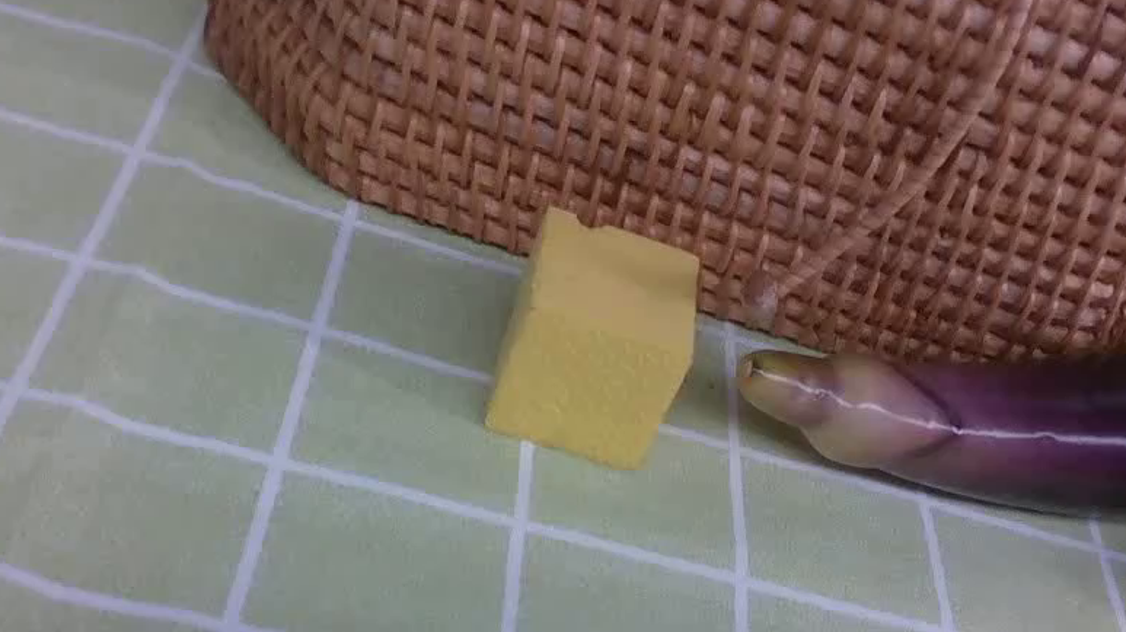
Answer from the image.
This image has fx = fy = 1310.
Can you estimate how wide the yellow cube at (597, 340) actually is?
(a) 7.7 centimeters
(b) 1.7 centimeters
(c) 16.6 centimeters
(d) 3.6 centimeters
d

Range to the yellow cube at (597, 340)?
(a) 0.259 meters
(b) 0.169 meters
a

